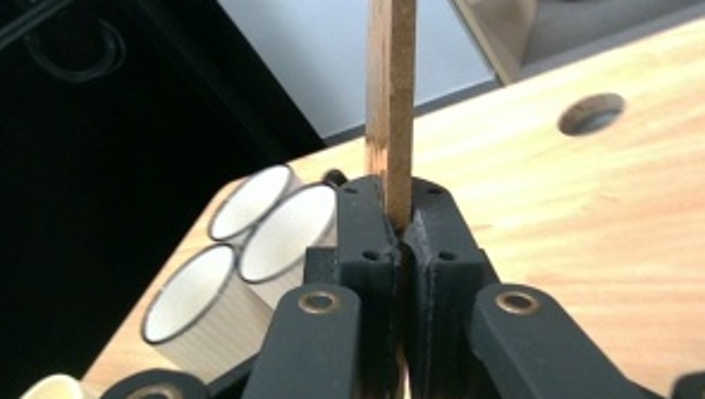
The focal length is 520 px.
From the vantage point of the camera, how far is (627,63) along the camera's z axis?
0.41m

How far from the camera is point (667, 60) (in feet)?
1.27

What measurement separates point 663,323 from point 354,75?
1662mm

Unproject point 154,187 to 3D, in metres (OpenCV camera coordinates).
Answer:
(-0.631, -0.039, 1.640)

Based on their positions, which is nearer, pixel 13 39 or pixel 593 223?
pixel 593 223

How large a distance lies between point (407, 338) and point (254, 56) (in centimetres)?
161.3

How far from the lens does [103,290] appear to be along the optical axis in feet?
4.82

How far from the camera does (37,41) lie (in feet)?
4.66

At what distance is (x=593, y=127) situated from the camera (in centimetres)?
38.9

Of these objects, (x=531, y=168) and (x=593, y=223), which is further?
(x=531, y=168)

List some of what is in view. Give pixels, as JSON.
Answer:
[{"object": "board", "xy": [390, 44]}]

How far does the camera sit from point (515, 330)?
6.7 centimetres

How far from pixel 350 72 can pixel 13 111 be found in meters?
1.03

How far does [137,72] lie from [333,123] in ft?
2.41

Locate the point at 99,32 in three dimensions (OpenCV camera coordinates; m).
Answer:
(-0.779, -0.515, 1.564)

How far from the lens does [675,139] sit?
1.076 feet

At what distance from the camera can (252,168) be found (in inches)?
74.73

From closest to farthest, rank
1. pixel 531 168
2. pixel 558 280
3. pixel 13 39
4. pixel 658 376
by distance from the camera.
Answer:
pixel 658 376, pixel 558 280, pixel 531 168, pixel 13 39
